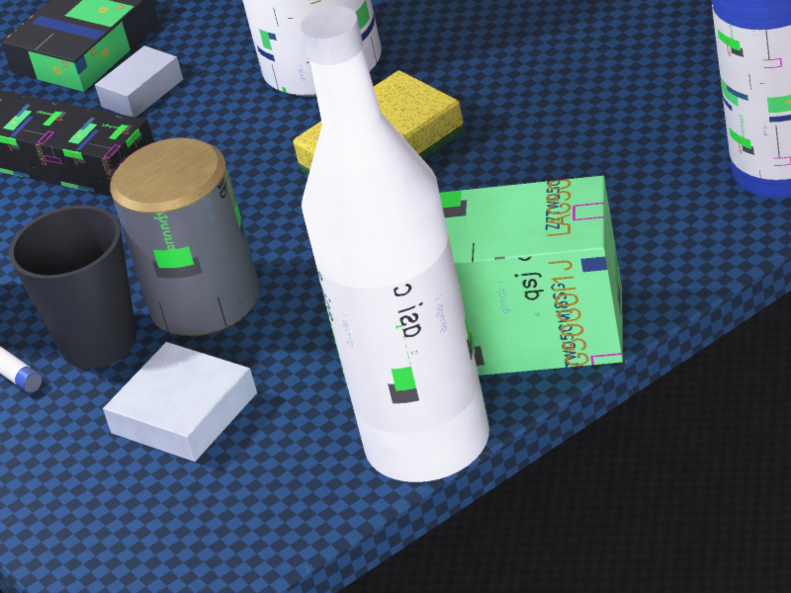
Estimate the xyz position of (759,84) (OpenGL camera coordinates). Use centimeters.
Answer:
(22.6, 13.2, -156.2)

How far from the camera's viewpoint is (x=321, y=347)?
5.201 ft

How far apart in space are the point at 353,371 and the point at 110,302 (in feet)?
0.701

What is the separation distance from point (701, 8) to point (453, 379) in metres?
0.476

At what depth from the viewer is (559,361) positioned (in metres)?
1.525

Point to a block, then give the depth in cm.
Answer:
(138, 81), 181.7 cm

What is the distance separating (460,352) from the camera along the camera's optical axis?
1436mm

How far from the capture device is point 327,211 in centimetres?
136.2

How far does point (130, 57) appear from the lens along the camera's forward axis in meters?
1.843

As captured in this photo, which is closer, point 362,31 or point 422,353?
point 422,353

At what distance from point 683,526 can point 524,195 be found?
85.6cm

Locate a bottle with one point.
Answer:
(388, 272)

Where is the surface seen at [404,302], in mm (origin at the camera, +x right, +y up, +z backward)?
(5, -4, -1390)

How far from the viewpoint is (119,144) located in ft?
5.688

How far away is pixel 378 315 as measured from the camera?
4.574 feet

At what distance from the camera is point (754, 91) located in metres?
1.567

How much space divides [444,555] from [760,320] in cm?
42.2

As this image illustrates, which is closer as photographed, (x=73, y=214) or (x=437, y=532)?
(x=73, y=214)

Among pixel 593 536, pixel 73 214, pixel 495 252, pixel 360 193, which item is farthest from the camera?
pixel 593 536
